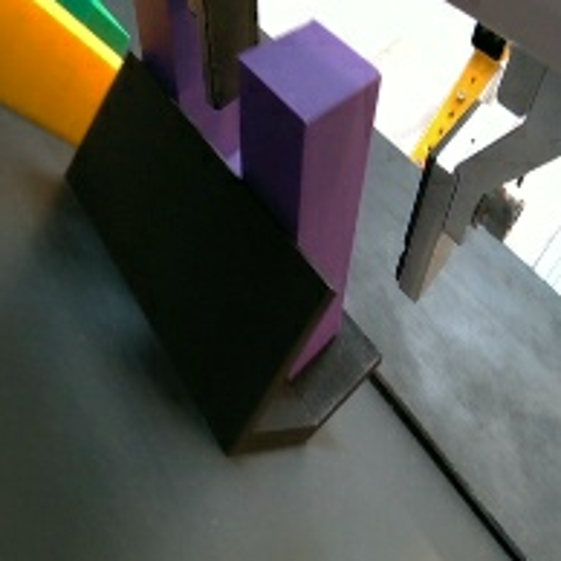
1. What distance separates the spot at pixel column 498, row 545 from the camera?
29.6 cm.
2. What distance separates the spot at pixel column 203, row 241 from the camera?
15.1 cm.
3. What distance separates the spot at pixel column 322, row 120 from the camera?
11.7 cm.
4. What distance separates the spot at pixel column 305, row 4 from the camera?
75.9 cm.
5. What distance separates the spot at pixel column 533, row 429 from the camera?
34.1 cm.
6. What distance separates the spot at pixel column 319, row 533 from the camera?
14.4 cm.
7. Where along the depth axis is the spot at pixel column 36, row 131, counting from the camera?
20.2 cm.
